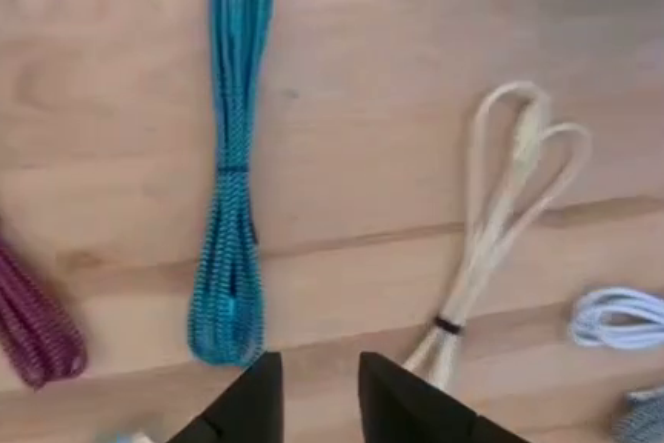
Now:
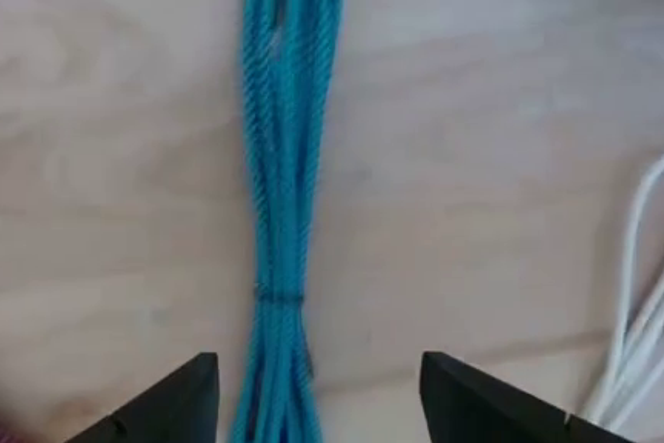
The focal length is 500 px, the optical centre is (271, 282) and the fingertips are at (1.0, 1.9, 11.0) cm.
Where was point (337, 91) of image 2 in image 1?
[275, 31]
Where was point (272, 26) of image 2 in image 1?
out of view
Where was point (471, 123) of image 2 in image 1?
[367, 60]
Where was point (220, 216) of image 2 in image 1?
[191, 117]
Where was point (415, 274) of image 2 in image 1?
[329, 170]
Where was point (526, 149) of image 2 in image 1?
[404, 81]
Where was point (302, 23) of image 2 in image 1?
out of view
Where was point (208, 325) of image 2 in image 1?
[179, 198]
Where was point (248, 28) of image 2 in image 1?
out of view
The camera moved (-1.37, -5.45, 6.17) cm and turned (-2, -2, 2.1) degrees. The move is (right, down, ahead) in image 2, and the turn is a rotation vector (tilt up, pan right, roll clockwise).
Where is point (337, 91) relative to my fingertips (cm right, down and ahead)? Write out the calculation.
In image 1: (275, 31)
Lens distortion: small
With the camera's turn undone = (275, 31) rotated by (2, 2, -2.1) degrees = (283, 8)
Parallax in y = 8 - 91 = -83 px
Pixels from centre = 8 - 282 = -274 px
Depth = (focal length × move down - pixels from centre × move ahead) / parallax = (500 × (-5.45) - (-274) × 6.17) / (-83) = (-2725 - (-1690.58)) / (-83) = -1034.42 / (-83) = 12.5 cm
Right of the camera = (x - centre x) × depth / focal length = (337 - 271) × 12.5 / 500 = 1.6 cm
Down from the camera = (y - centre y) × depth / focal length = (91 - 282) × 12.5 / 500 = -4.8 cm
Offset = (right, down, depth) - fingertips = (1.6, -4.8, 12.5) - (1.0, 1.9, 11.0) = (0.6, -6.7, 1.5) cm
Between the fingers? no
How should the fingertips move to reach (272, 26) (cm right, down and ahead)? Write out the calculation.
In image 1: out of view, so can't triangulate
Depth ≈ 11.8 cm
Right of the camera = (x - centre x) × depth / focal length = (272 - 271) × 11.8 / 500 = 0.0 cm
Down from the camera = (y - centre y) × depth / focal length = (26 - 282) × 11.8 / 500 = -6.0 cm
Offset = (right, down, depth) - fingertips = (0.0, -6.0, 11.8) - (1.0, 1.9, 11.0) = (-1.0, -7.9, 0.8) cm
Between the fingers? no
